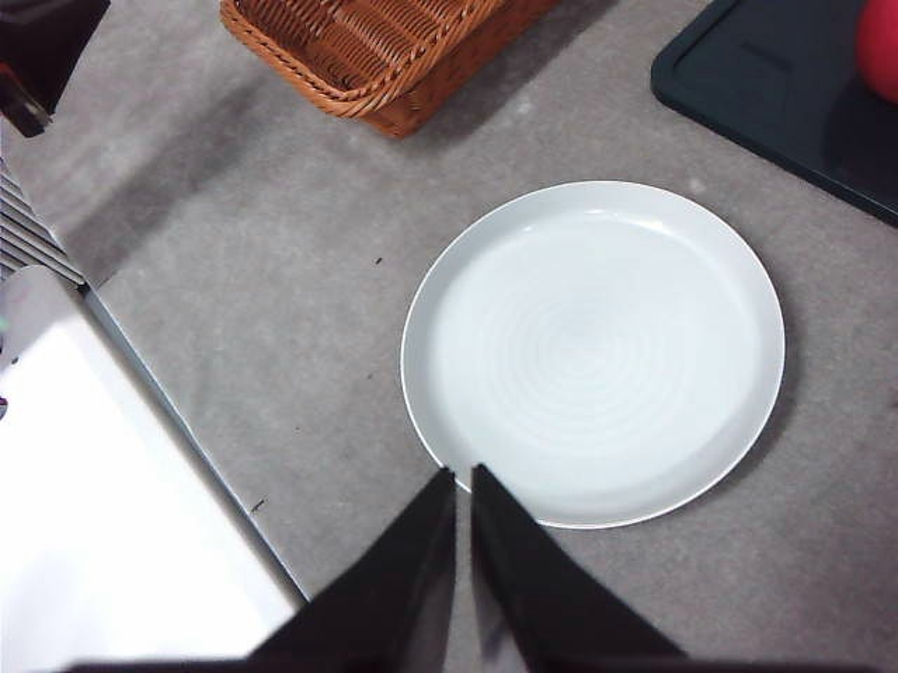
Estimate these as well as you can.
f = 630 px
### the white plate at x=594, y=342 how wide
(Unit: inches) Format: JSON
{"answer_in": 7.2}

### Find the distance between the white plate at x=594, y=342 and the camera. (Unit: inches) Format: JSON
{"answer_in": 12.8}

